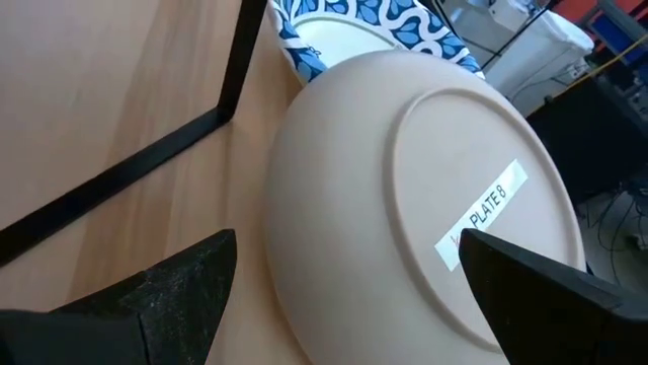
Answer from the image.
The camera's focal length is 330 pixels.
Operator: If the robot turns its camera a little to the right, does the beige plate at (426,203) move toward the middle of the view?
Robot: yes
Operator: Would pushing the thin black shelf leg at (227,92) toward the gripper mean moving it leftward in the camera's view?
Robot: no
